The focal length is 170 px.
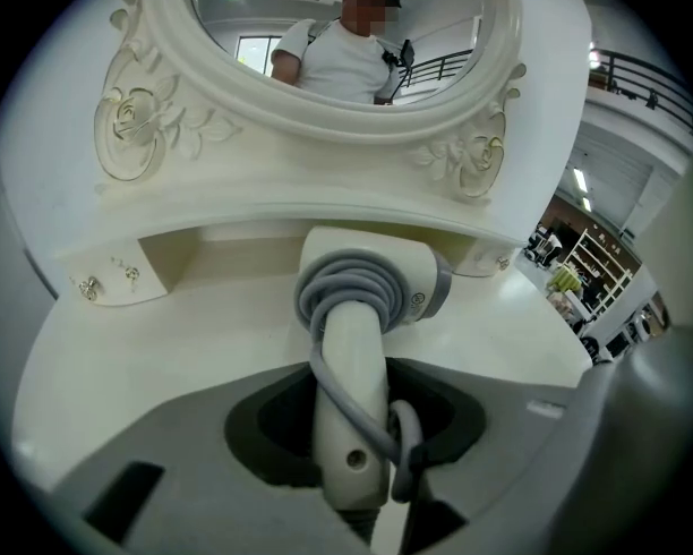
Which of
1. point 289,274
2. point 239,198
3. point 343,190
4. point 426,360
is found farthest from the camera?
point 289,274

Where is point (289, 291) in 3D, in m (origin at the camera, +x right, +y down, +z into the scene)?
(-0.059, 0.015, 0.171)

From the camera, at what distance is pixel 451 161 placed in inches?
8.82

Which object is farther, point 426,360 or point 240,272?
point 240,272

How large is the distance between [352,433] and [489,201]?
0.451 metres

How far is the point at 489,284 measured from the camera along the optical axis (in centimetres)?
25.1

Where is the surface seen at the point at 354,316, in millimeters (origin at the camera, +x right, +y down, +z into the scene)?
(5, 22, 95)

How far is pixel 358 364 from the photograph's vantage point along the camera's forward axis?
0.077 metres

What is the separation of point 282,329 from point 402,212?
0.152m

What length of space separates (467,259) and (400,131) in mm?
206

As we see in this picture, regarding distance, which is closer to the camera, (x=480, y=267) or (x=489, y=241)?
(x=489, y=241)

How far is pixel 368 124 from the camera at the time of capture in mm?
164

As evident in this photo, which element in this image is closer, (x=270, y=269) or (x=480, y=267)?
(x=270, y=269)

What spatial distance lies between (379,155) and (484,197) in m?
0.253

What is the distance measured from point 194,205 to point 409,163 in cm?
26.3

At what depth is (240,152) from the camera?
15.3 cm

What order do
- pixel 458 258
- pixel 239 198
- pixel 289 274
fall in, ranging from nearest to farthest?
pixel 239 198 → pixel 289 274 → pixel 458 258

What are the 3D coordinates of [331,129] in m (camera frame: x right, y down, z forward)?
(-0.018, -0.171, 0.161)

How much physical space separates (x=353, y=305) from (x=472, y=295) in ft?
0.720

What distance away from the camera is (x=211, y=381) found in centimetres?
9.3

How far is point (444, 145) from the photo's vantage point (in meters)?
0.205

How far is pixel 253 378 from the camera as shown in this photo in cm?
6.6

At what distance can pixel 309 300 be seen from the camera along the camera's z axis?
0.347ft
